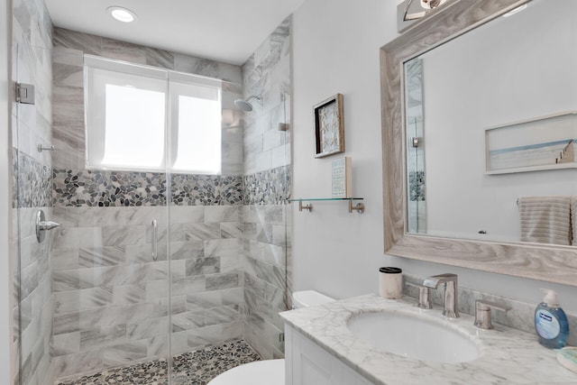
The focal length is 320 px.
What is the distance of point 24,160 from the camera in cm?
165

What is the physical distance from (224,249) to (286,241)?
1.44ft

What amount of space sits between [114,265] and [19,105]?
111 centimetres

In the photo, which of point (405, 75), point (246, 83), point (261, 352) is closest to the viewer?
point (405, 75)

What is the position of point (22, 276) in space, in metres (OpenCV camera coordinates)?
(-1.35, 0.42, 1.60)

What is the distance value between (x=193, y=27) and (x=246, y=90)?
0.59 metres

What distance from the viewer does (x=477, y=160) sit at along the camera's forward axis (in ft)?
3.48

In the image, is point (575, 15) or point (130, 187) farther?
point (130, 187)

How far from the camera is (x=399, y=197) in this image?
4.36 ft

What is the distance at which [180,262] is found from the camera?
6.97ft

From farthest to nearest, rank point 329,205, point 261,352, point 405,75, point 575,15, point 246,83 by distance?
point 246,83 → point 261,352 → point 329,205 → point 405,75 → point 575,15

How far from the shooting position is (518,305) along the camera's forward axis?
0.94 metres

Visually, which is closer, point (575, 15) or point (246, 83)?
point (575, 15)

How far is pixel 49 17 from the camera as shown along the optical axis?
219 centimetres

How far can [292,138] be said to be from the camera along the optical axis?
2119 mm

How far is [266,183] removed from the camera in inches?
89.0

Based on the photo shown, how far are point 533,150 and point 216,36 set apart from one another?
229cm

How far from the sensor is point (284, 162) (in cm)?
217

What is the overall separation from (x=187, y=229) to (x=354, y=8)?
1.66 m

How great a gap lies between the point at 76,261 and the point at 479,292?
2.27 m

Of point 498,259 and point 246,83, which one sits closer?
point 498,259

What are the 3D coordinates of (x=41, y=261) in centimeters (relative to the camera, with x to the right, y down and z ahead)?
(-144, 40, 183)

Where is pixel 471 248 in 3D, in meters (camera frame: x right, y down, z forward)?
(0.61, 0.19, 1.05)
